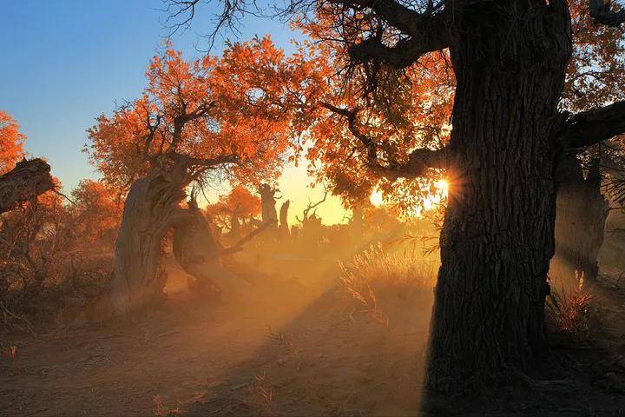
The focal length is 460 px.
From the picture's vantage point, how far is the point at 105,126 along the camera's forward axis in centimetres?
2025

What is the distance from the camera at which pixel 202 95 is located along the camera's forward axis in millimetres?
17766

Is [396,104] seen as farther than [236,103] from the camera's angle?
No

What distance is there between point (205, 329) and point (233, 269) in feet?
13.8

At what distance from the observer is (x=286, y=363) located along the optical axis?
6.43 meters

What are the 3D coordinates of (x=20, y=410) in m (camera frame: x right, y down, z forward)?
(-3.23, 2.23, 5.12)

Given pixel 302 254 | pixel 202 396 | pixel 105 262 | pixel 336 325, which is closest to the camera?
pixel 202 396

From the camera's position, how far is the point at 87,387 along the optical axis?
5.89m

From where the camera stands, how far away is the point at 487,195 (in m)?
4.98

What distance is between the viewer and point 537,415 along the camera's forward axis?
4262 millimetres

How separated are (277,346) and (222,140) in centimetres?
601

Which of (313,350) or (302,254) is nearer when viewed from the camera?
(313,350)

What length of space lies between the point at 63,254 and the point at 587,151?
38.5 feet

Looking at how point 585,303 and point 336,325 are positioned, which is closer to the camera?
point 585,303

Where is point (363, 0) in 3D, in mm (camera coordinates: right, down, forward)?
(629, -2573, 5730)

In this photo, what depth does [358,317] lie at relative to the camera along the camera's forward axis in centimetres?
912

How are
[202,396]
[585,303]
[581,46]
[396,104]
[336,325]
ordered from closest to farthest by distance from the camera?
1. [202,396]
2. [585,303]
3. [396,104]
4. [336,325]
5. [581,46]

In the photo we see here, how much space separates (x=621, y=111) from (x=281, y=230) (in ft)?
96.3

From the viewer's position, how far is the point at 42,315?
9.73 metres

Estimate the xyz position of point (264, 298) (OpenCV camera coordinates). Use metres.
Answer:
(-1.23, 2.29, 11.81)

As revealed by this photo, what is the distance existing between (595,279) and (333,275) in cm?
780

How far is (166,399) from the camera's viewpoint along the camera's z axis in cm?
526

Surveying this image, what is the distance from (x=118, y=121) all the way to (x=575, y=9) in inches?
649
